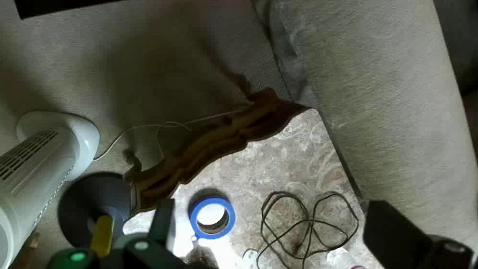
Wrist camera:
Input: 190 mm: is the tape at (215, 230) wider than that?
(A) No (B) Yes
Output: A
